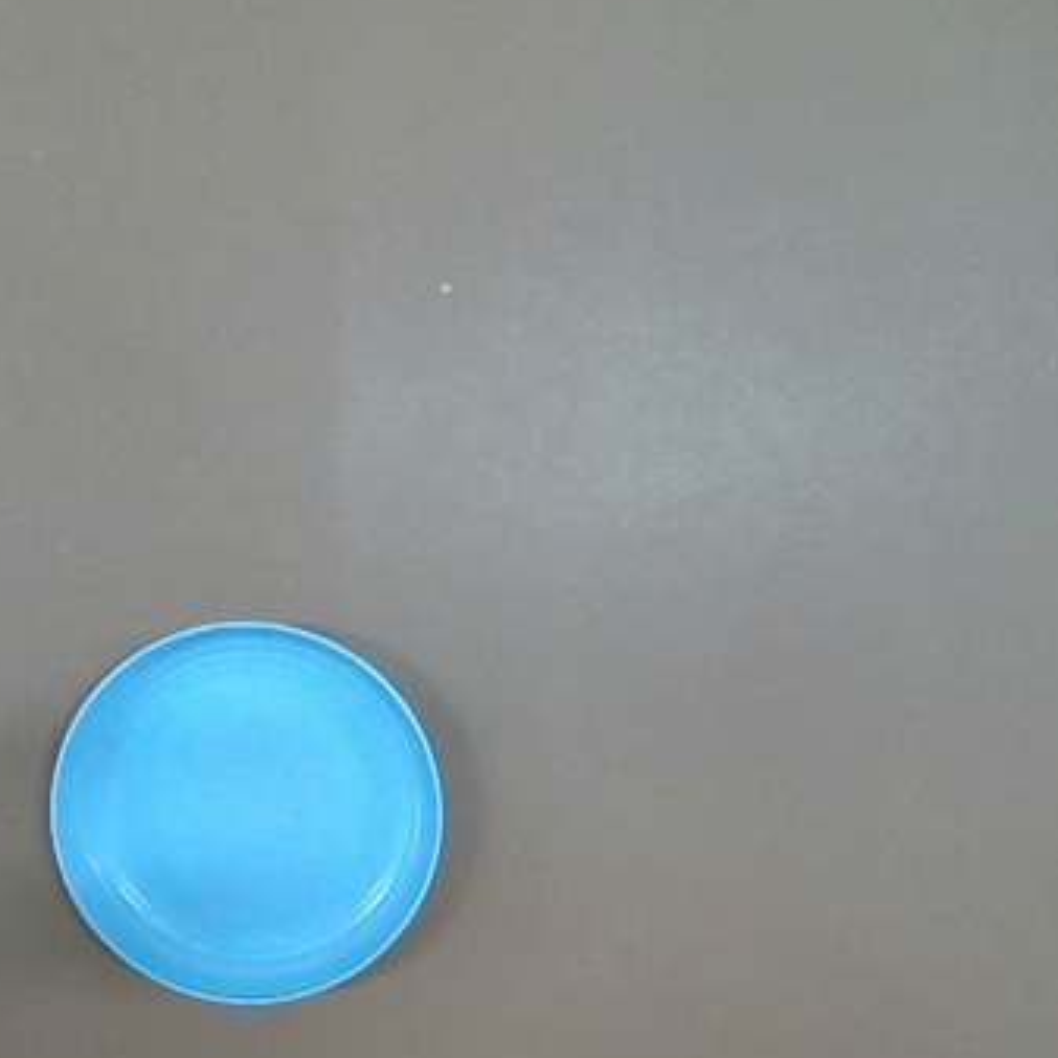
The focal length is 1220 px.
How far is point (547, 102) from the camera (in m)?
0.594
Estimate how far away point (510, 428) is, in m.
0.616
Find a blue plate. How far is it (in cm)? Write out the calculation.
Location: (246, 814)
Edge pixels: (51, 813), (441, 813)
Apparent size = 441 - 51 = 390 px
True size ≈ 19.9 cm
Distance from the camera = focal length * true size / apparent size = 1220 * 19.9 / 390 = 62.3 cm
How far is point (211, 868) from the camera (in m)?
0.635
